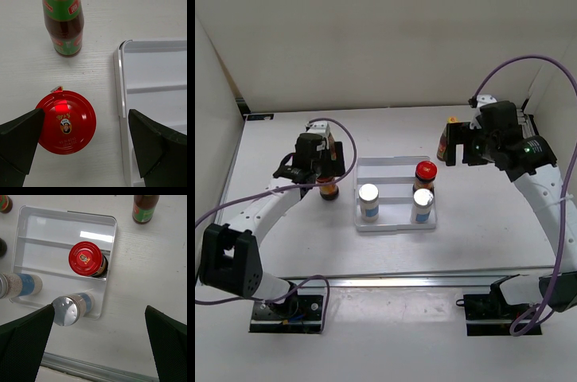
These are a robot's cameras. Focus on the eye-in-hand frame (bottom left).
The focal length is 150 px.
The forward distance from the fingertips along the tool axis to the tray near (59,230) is 12.8 in.
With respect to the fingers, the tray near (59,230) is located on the left.
